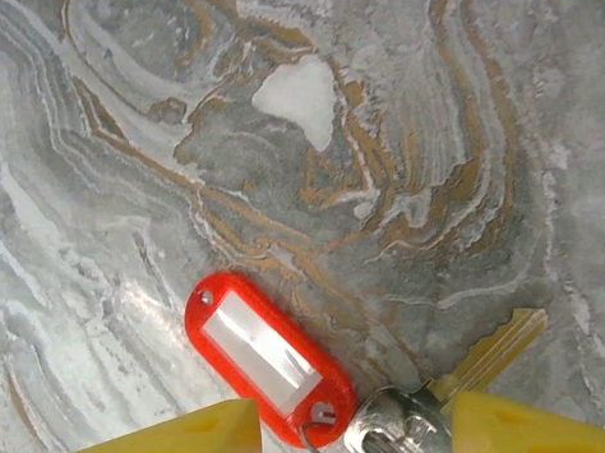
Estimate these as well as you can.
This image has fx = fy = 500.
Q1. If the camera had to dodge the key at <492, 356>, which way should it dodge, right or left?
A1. left

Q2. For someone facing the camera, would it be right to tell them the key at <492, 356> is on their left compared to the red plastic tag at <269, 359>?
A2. yes

